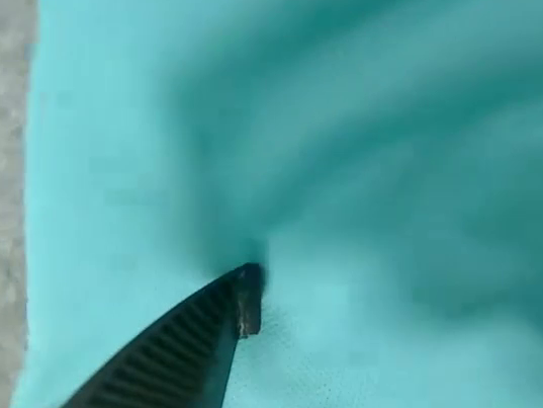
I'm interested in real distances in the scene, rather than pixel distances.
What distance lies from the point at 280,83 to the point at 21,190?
0.263 feet

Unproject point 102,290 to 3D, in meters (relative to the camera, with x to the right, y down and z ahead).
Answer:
(-0.047, 0.024, 0.131)

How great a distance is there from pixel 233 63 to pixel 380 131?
4.0 cm

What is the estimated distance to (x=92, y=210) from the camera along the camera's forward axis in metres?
0.13

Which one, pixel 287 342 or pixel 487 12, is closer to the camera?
pixel 487 12

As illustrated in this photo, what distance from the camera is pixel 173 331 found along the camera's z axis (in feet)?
0.33

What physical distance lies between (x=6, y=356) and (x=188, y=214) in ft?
0.28

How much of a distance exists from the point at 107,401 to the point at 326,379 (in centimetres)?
6.5

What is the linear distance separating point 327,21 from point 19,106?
0.08 meters

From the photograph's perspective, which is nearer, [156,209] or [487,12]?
[487,12]

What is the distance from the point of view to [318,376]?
12.8cm

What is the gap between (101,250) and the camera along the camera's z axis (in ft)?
0.42

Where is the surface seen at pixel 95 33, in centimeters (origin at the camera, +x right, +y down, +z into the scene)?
(-4.4, -4.2, 11.6)

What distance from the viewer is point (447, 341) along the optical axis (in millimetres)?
119

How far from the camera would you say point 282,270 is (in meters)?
0.12

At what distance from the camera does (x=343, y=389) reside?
12.8 centimetres

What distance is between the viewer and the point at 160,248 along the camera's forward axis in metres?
0.13

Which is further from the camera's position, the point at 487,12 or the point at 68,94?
the point at 68,94

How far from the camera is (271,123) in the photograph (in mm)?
116

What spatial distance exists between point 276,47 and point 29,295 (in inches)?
3.93

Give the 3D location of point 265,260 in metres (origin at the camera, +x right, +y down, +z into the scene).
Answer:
(-0.002, 0.016, 0.126)
